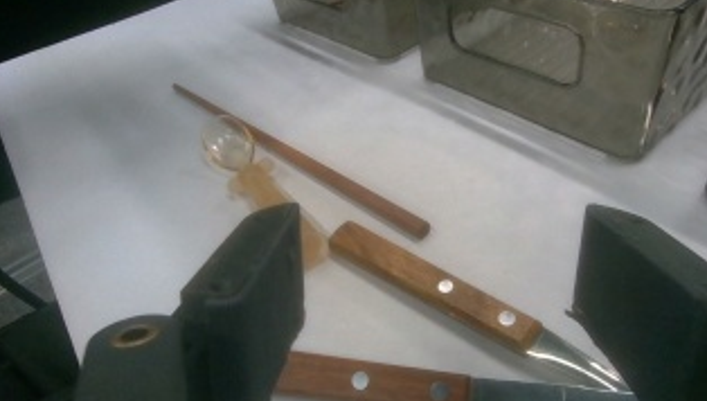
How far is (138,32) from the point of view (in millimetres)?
471

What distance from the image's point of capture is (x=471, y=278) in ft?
0.66

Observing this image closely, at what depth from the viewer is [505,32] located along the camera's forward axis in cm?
24.3

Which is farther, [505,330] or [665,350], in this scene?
[505,330]

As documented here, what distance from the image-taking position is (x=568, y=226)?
0.687ft

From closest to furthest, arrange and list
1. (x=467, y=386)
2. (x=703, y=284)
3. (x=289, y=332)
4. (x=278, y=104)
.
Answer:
(x=703, y=284), (x=289, y=332), (x=467, y=386), (x=278, y=104)

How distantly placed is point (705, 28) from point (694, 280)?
0.19m

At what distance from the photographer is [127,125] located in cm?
35.0

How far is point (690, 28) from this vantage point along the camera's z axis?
0.19 m

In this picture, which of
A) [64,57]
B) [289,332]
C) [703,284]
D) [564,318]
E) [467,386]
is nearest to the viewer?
[703,284]

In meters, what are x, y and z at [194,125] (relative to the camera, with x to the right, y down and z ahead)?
(-0.104, -0.050, 0.334)

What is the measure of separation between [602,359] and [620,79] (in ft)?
0.39

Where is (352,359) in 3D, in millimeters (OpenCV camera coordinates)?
(0, 55, 171)

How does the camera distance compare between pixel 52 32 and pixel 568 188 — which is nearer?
pixel 568 188

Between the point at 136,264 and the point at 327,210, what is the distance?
0.10 meters

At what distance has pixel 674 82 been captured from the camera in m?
0.21

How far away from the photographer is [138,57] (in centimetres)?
43.1

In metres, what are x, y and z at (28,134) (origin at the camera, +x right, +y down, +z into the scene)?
(-0.230, -0.047, 0.368)

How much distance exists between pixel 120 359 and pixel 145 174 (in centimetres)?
25.8

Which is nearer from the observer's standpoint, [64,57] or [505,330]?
[505,330]

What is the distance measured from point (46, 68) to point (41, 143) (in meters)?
0.13

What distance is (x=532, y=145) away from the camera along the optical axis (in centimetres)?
25.3

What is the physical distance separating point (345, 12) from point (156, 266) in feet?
0.70
